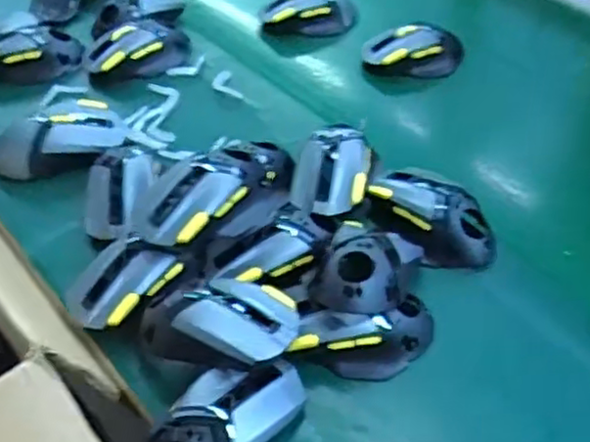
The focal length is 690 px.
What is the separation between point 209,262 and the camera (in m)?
0.546

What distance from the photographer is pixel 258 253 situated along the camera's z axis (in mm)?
516

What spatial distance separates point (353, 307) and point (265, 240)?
0.097 m

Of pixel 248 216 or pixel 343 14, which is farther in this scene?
pixel 343 14

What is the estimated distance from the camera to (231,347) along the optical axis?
44.5cm

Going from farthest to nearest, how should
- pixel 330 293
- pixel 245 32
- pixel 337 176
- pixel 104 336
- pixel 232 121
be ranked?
pixel 245 32, pixel 232 121, pixel 337 176, pixel 104 336, pixel 330 293

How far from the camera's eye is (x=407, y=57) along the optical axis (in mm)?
724

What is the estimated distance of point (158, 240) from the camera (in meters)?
0.501

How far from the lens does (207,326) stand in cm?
45.2

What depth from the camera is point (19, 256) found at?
58.1 centimetres

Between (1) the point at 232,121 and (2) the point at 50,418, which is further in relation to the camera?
(1) the point at 232,121

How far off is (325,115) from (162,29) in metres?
0.210

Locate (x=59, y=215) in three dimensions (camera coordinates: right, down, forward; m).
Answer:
(-0.207, -0.005, 0.612)

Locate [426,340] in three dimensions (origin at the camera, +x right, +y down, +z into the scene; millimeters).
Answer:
(94, 86, 489)

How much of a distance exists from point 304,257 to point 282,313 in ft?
0.232

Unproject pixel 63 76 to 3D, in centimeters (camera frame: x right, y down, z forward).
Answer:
(-24.5, -15.3, 73.7)

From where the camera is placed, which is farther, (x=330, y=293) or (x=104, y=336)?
(x=104, y=336)

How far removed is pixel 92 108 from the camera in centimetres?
67.1

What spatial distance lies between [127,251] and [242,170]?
106 mm

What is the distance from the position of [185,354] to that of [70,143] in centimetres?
27.1

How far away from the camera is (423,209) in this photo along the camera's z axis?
544mm

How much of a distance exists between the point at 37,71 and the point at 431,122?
23.81 inches

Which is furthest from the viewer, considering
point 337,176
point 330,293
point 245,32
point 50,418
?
point 245,32
